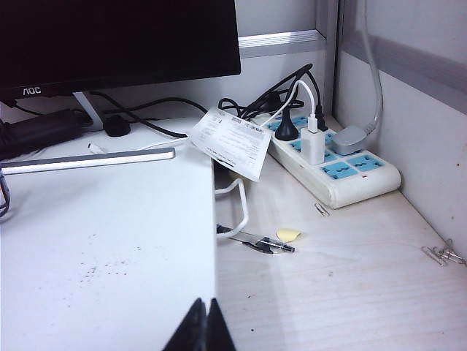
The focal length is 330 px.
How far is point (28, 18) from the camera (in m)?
0.389
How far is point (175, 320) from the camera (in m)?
0.220
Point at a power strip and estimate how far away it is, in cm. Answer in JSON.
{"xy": [336, 165], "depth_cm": 42.6}
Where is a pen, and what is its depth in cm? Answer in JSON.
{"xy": [263, 244], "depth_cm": 35.3}
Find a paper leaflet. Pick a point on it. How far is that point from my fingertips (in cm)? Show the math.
Where the fingertips would meet: at (206, 303), depth ≈ 9.6 cm
Paper leaflet: at (231, 143), depth ≈ 45.3 cm
Forward = object depth − fingertip depth = 45.3 − 9.6 = 35.7 cm
Right of the fingertips ≈ 0.1 cm
Down from the fingertips ≈ -7.9 cm
Straight-line distance = √(forward² + right² + down²) = √(35.7² + 0.1² + (-7.9)²) = 36.6 cm
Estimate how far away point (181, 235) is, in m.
0.296
